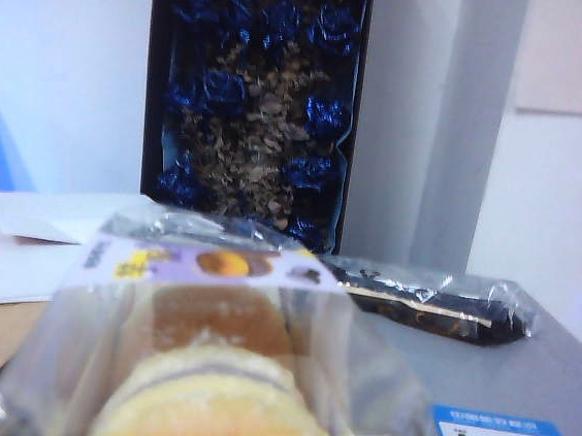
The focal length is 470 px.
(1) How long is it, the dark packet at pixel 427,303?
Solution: 93 millimeters
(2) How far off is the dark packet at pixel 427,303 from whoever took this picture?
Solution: 237 millimeters
